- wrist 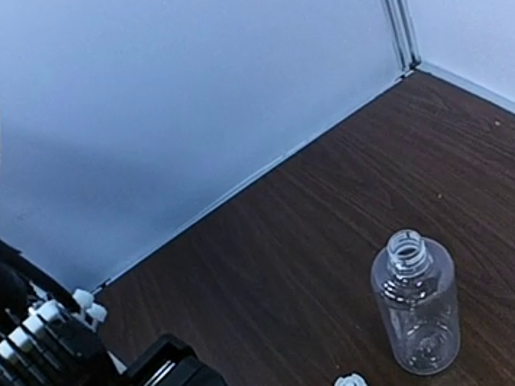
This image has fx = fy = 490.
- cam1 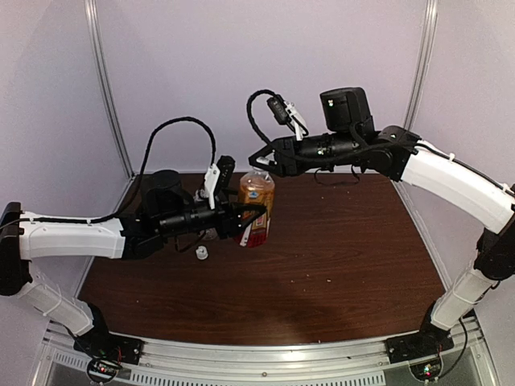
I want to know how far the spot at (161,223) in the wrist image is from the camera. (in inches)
Somewhere near 29.8 in.
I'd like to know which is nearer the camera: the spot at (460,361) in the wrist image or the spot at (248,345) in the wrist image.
It's the spot at (460,361) in the wrist image.
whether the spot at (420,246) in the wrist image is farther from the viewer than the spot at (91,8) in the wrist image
No.
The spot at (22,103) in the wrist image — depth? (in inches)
That's 22.5 in.
